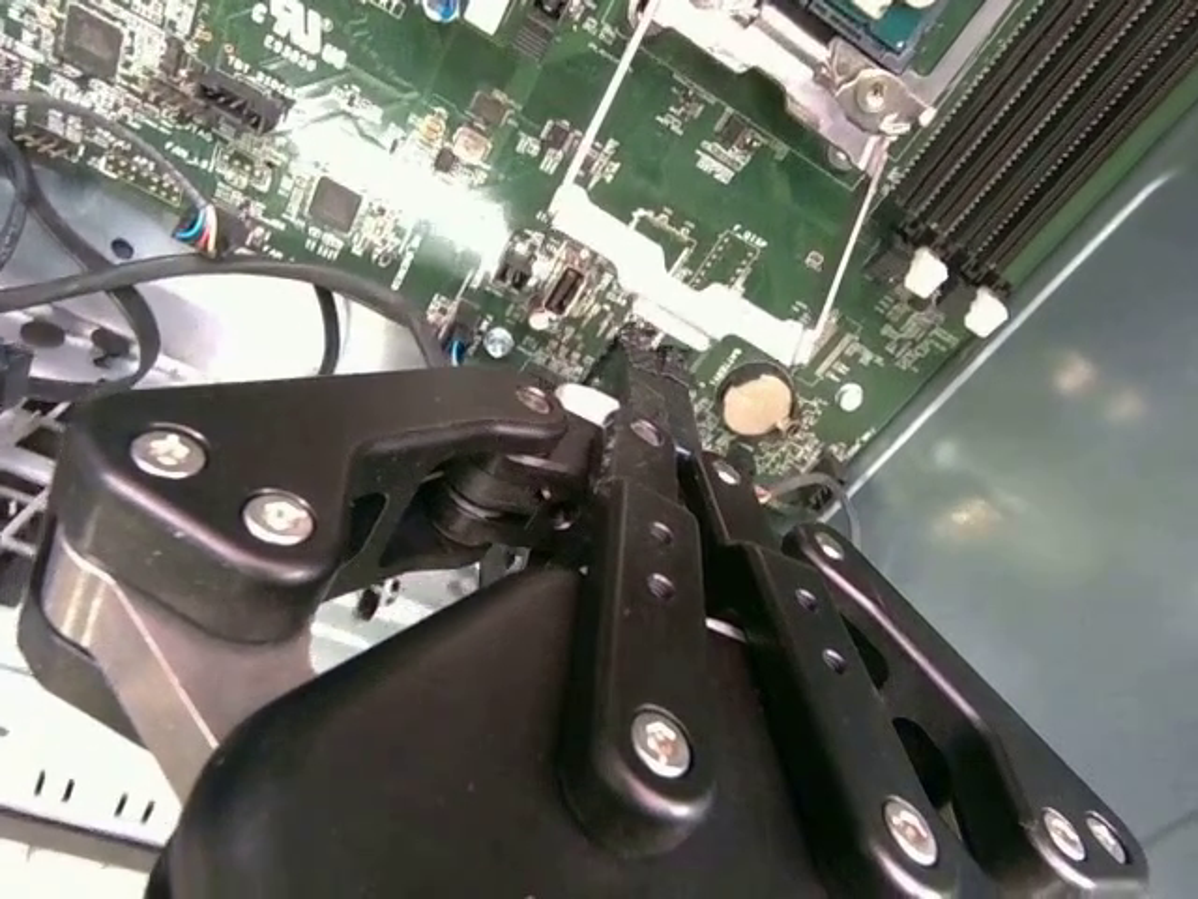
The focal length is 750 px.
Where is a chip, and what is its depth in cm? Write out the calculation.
Position in the image: (334, 205)
Edges: (312, 195), (356, 217)
Apparent span = sqrt((356 - 312)^2 + (217 - 195)^2) = 49 px
Physical span: about 1.1 cm
Depth = focal length * physical span / apparent span = 750 * 1.1 / 49 = 16.8 cm
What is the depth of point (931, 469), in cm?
20.1
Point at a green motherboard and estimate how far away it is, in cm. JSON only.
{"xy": [418, 148], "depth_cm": 17.5}
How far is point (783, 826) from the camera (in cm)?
7.0
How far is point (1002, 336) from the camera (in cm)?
19.4
